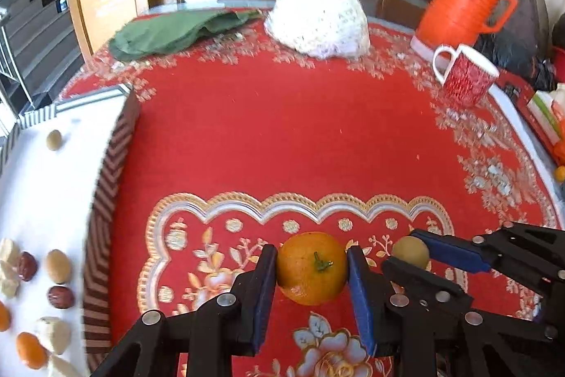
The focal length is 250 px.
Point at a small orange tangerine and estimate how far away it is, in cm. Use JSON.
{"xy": [312, 268], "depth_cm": 10.2}
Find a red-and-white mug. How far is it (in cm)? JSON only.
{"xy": [468, 75], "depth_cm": 31.3}
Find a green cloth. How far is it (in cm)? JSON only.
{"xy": [171, 32], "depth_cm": 29.1}
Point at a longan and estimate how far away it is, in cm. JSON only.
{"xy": [411, 252], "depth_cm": 14.1}
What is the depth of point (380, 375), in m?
0.15
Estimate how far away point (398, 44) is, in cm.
43.8
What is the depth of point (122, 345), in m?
0.05
